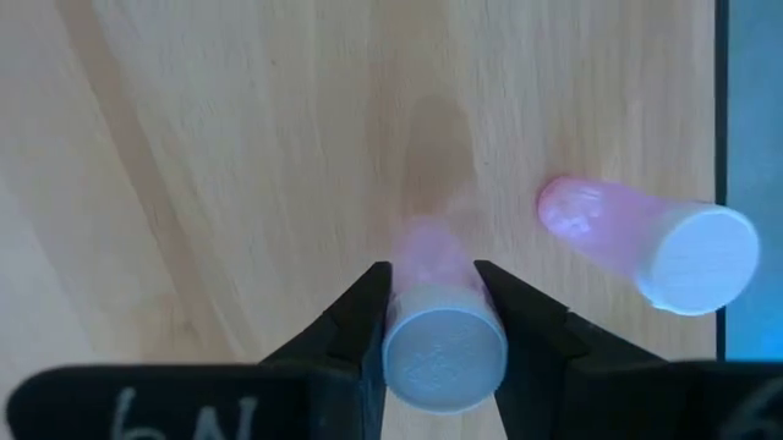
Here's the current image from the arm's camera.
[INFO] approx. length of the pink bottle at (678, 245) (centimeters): 5.7
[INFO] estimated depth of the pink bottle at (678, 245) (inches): 3.2
